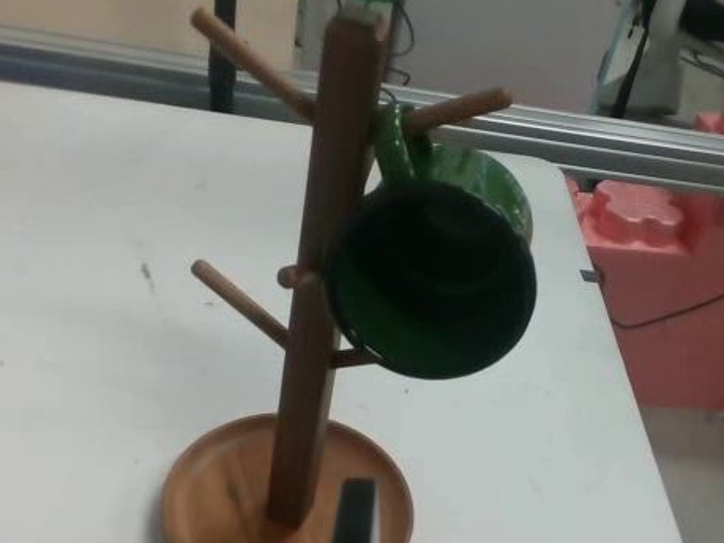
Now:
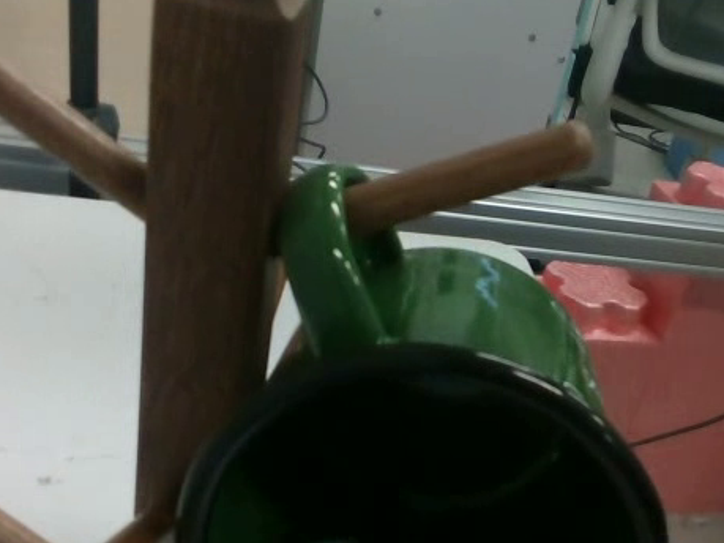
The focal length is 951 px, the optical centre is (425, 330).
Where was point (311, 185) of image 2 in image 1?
[387, 111]
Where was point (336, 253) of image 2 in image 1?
[396, 142]
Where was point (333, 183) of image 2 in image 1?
[397, 110]
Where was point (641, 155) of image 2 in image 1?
[715, 86]
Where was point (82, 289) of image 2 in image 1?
[226, 180]
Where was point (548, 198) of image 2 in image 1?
[598, 125]
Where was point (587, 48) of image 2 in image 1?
out of view
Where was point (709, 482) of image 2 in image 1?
out of view
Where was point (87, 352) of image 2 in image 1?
[231, 224]
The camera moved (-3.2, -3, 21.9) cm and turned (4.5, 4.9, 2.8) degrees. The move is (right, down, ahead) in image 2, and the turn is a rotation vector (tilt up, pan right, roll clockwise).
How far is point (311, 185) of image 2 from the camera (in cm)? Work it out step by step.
In image 1: (387, 111)
Lens distortion: small
With the camera's turn undone = (387, 111) rotated by (-4.5, -4.9, -2.8) degrees = (297, 191)
Disparity in x = 297 - 311 = -14 px
Pixels from centre = 297 - 425 = -128 px
Depth = (focal length * move right - pixels from centre * move ahead) / disparity = (951 * (-3.2) - (-128) * 21.9) / (-14) = (-3043.2 - (-2803.2)) / (-14) = -240 / (-14) = 17.1 cm
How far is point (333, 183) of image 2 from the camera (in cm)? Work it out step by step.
In image 1: (397, 110)
Lens distortion: small
With the camera's turn undone = (397, 110) rotated by (-4.5, -4.9, -2.8) degrees = (307, 190)
Disparity in x = 307 - 333 = -26 px
Pixels from centre = 307 - 425 = -118 px
Depth = (focal length * move right - pixels from centre * move ahead) / disparity = (951 * (-3.2) - (-118) * 21.9) / (-26) = (-3043.2 - (-2584.2)) / (-26) = -459 / (-26) = 17.7 cm
